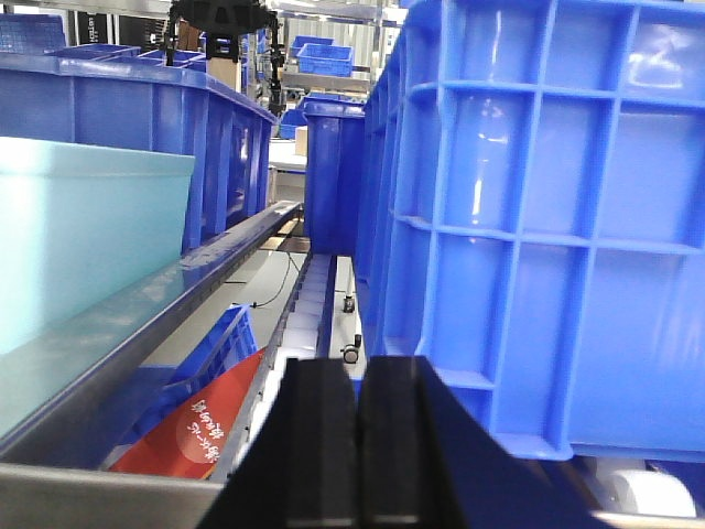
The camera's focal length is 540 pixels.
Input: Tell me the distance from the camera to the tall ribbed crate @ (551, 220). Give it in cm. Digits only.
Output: 19.4
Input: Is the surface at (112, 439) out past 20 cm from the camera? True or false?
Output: true
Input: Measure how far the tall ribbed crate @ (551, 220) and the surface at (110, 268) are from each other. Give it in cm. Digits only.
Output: 24.5
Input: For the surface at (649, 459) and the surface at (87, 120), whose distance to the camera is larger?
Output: surface at (87, 120)
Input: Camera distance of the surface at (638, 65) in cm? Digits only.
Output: 18.1
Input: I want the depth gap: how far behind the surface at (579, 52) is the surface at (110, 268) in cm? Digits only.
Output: 13.8
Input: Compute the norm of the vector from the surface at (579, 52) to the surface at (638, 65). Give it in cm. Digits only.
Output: 1.9
